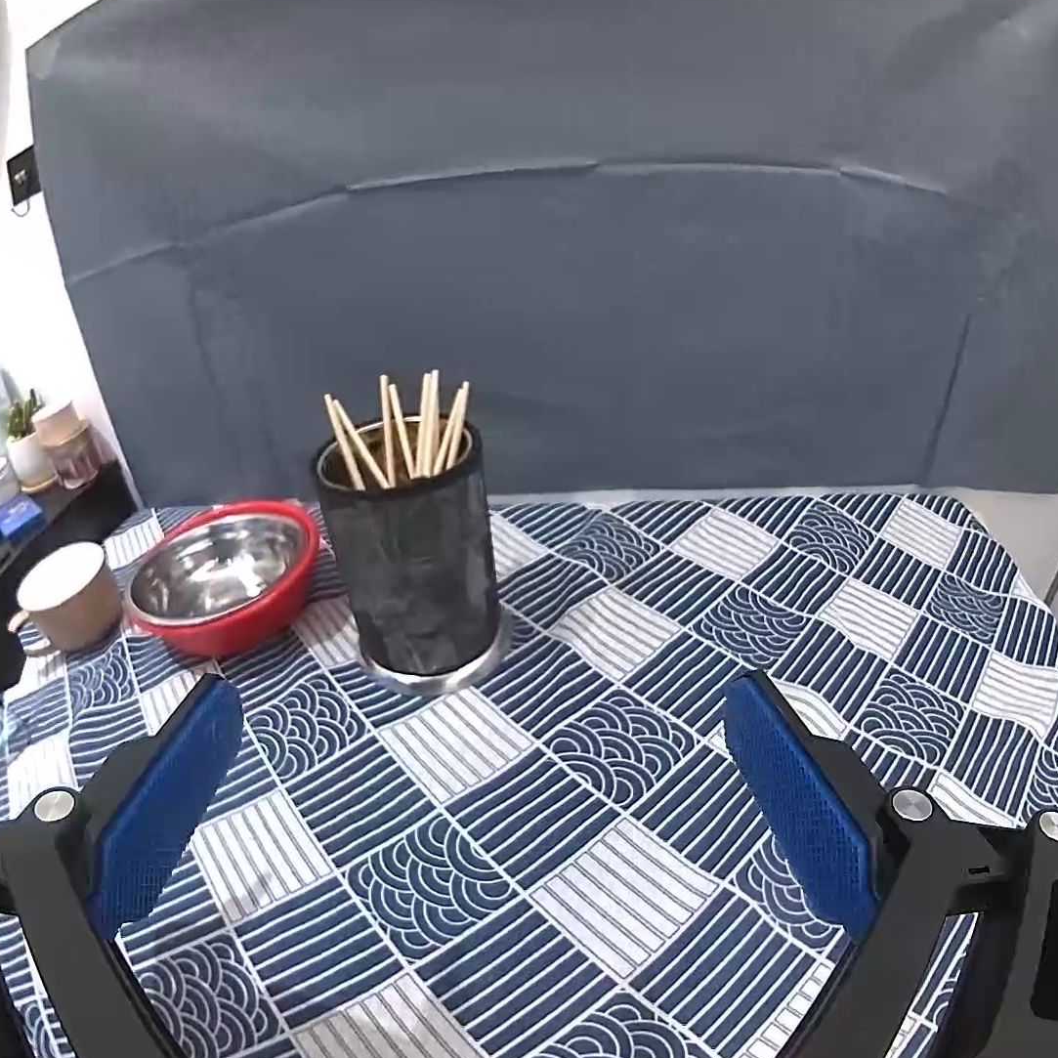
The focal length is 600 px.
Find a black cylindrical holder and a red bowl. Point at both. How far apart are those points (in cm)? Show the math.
Black cylindrical holder: at (414, 550), depth ≈ 34.7 cm
Red bowl: at (257, 620), depth ≈ 42.0 cm
Offset across the image ≈ 13.9 cm
Depth offset = 42.0 - 34.7 = 7.3 cm
Total distance = √(offset across the image² + depth offset²) = √(13.9² + 7.3²) = 15.7 cm
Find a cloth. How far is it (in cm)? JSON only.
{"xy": [414, 911], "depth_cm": 26.9}
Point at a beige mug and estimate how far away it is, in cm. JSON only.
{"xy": [66, 594], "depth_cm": 43.7}
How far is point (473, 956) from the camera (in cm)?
24.3
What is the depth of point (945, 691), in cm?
32.0
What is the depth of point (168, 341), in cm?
56.4
